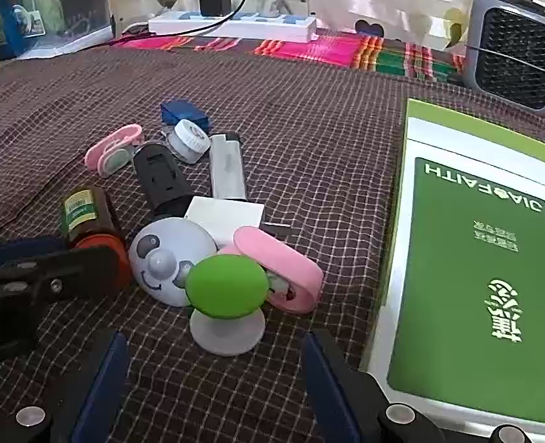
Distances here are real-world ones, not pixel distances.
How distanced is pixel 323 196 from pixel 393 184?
0.052 metres

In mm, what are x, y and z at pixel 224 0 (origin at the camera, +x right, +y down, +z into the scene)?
(-60, -334, 533)

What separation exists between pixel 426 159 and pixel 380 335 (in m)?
0.161

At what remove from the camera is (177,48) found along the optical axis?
483mm

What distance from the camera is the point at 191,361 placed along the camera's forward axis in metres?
0.156

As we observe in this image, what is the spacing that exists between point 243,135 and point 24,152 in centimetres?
18.7

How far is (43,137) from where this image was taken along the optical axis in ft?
1.006

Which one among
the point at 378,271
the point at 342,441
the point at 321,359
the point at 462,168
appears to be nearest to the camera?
the point at 342,441

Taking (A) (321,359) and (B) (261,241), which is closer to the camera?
(A) (321,359)

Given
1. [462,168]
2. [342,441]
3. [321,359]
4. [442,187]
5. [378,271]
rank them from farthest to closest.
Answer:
1. [462,168]
2. [442,187]
3. [378,271]
4. [321,359]
5. [342,441]

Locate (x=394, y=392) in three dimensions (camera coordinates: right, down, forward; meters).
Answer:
(0.052, 0.068, 0.147)

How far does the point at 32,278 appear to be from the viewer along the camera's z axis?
111 mm

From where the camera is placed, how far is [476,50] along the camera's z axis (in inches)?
14.60

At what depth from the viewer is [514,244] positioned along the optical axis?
0.714ft

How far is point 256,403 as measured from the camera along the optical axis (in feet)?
0.471

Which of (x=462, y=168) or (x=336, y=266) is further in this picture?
(x=462, y=168)

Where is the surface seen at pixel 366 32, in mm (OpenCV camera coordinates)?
(158, -297, 570)

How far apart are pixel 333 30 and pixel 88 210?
1.761 ft

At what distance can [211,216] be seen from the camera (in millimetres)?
202

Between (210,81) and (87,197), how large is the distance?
0.237 meters

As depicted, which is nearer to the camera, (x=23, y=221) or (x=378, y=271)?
(x=378, y=271)

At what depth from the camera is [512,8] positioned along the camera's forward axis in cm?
32.2

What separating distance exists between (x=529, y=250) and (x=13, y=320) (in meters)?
0.266
